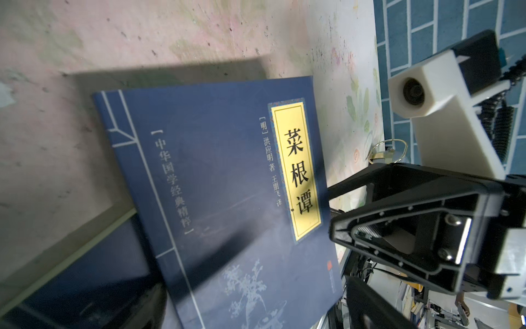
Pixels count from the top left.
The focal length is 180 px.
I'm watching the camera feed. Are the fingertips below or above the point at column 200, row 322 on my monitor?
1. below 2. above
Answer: 2
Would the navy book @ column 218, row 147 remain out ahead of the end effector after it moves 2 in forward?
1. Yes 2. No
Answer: 2
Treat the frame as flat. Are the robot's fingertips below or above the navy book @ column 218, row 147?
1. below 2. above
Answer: 1
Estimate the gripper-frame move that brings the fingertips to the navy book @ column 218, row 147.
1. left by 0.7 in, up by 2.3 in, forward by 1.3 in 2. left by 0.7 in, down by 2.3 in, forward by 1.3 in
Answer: 1
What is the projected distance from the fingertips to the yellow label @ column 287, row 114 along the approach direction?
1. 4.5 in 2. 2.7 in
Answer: 2
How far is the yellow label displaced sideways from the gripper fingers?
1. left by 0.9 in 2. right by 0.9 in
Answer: 2
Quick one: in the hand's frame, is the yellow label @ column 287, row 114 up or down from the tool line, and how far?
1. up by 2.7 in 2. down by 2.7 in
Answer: 1
